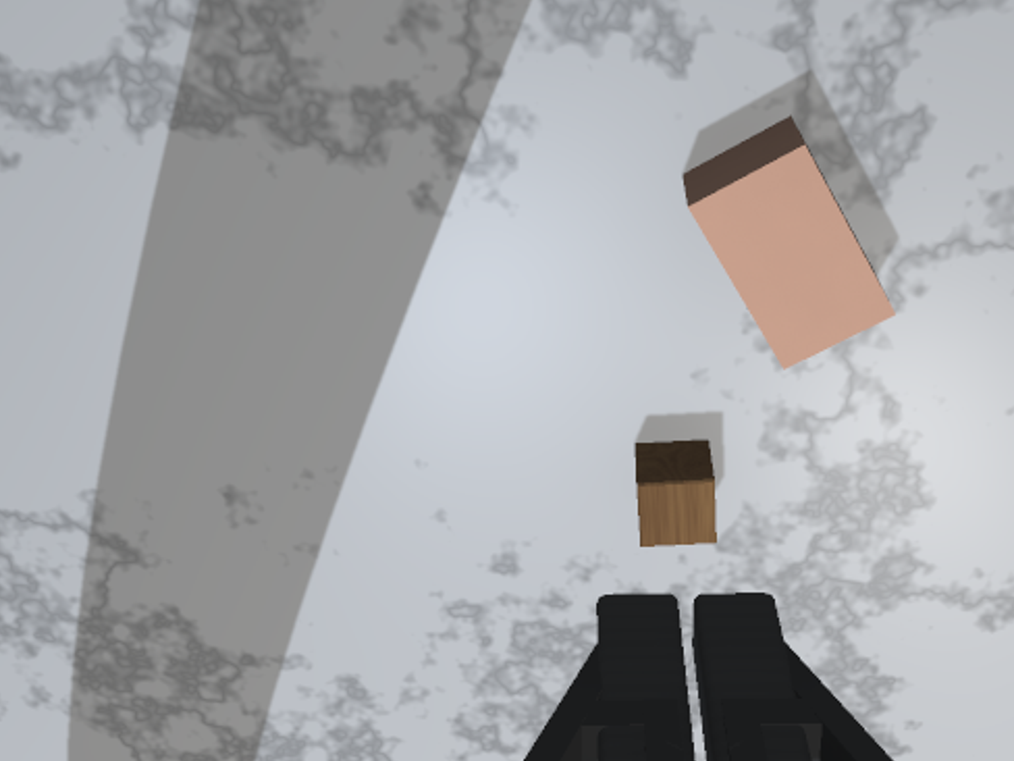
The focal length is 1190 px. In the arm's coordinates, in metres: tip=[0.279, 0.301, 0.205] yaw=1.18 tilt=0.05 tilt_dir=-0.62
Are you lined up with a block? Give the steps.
Block: at (786, 244)
Going straight down, the gripper lands at: (633, 43)
Error right in the picture ≈ 0.050 m
Error up in the picture ≈ -0.057 m
Picture right, in the arm's axes = (cos(yaw), sin(yaw)) = (cos(1.18), sin(1.18)) = (0.381, 0.925)
Picture up, in the arm's axes = (-sin(yaw), cos(yaw)) = (-0.925, 0.381)
Move = error right × picture right + error up × picture up = 0.050 × (0.381, 0.925) + (-0.057) × (-0.925, 0.381) = (0.072, 0.025) m
Target = tip + move = (0.279, 0.301) + (0.072, 0.025) = (0.351, 0.326) m
Distance to move = √(0.072² + 0.025²) = 0.076 m
Lined up (within 0.02 m)? 0.076 ≥ 0.02, so no
